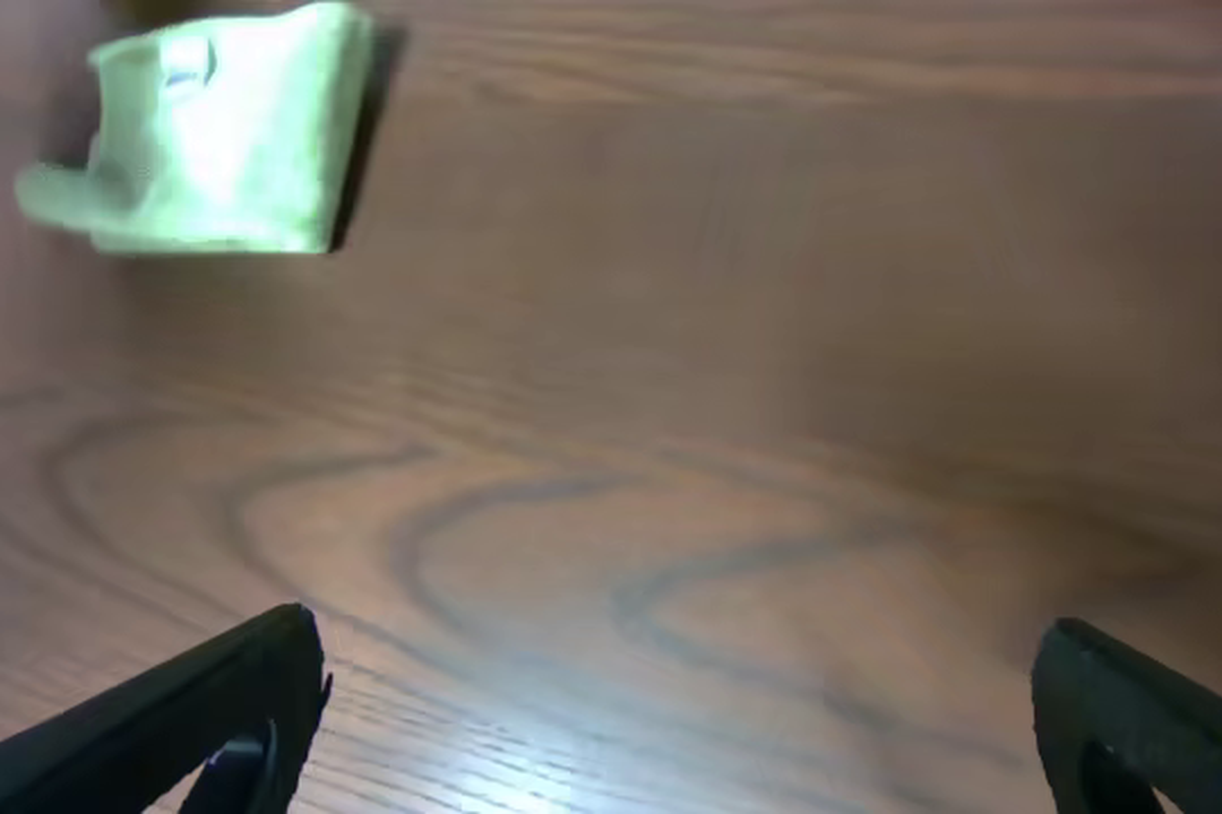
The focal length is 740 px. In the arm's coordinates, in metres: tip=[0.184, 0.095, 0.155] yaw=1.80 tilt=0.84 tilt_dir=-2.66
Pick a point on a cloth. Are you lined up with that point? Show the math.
Cloth: pixel (213, 172)
Going straight down, the gripper lands at: (803, 685)
Gap right in the image ~ -0.256 m
Gap up in the image ~ 0.222 m
Image right, in the arm's axes = (cos(yaw), sin(yaw)) = (cos(1.80), sin(1.80)) = (-0.227, 0.974)
Image up, in the arm's axes = (-sin(yaw), cos(yaw)) = (-0.974, -0.227)
Move = gap right * image right + gap up * image up = -0.256 * (-0.227, 0.974) + 0.222 * (-0.974, -0.227) = (-0.158, -0.300) m
Target = tip + move = (0.184, 0.095) + (-0.158, -0.300) = (0.026, -0.205) m
Distance to move = sqrt((-0.158)**2 + (-0.300)**2) = 0.339 m
Lined up (within 0.02 m)? 0.339 >= 0.02, so no
